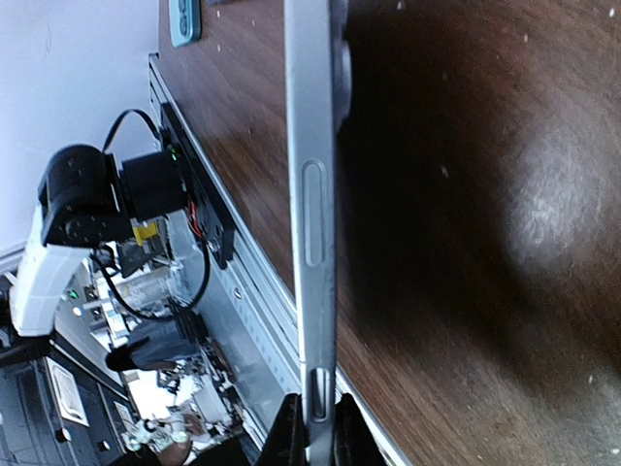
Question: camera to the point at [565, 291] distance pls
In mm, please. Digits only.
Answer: 62

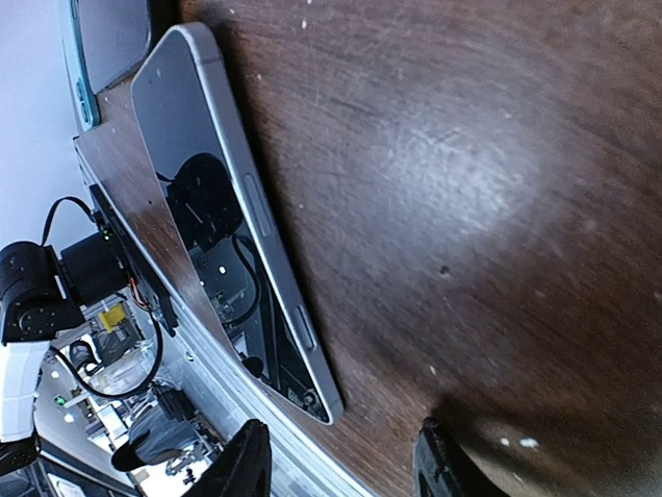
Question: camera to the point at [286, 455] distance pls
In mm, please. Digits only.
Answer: 238

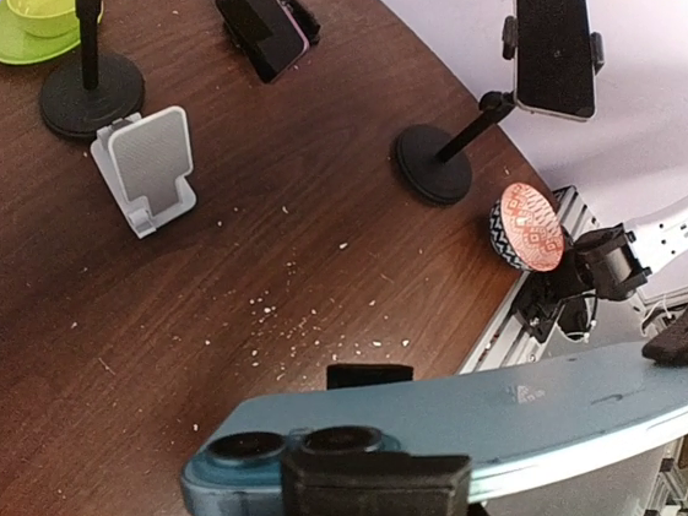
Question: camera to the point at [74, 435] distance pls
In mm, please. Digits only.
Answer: 261

